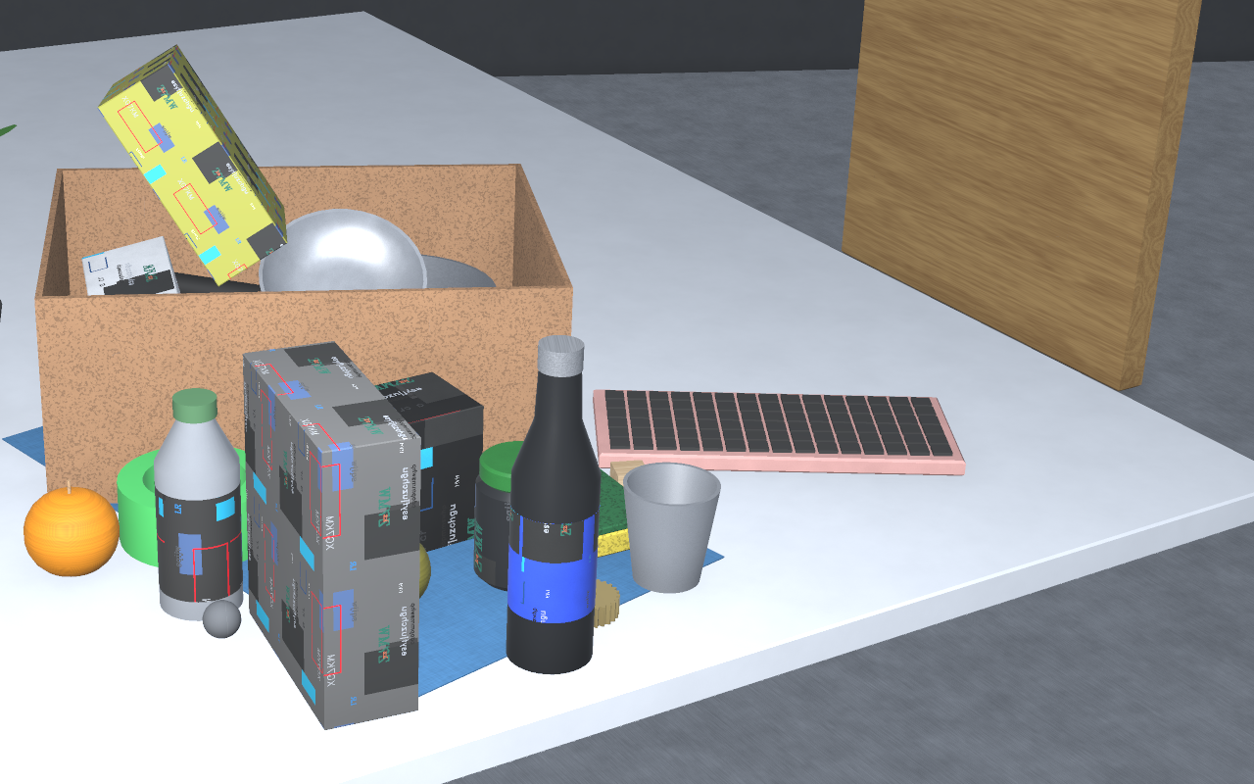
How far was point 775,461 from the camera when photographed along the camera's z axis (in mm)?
1793

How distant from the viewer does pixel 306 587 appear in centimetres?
140.9

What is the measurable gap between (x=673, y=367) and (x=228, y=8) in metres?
3.204

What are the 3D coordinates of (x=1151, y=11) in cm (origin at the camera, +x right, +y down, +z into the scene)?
(81.2, -58.9, 340.7)

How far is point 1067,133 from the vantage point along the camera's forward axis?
361.1 centimetres

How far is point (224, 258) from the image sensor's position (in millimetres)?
1697

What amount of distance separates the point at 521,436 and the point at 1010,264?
86.59 inches

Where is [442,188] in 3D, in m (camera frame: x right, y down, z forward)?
(-0.163, -0.180, 1.945)

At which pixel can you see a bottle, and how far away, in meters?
(198, 511), 1.503 meters

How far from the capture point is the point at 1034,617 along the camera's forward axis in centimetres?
292.5

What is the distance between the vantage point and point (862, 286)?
7.200 ft

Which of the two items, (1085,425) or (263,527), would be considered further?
(1085,425)

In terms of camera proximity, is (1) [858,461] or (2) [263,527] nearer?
(2) [263,527]

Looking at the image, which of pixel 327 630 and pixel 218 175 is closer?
pixel 327 630

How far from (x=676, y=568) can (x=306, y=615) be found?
29.9 centimetres

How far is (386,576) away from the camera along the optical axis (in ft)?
4.566

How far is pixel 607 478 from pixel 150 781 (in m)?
0.484

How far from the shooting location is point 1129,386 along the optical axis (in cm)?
363.5
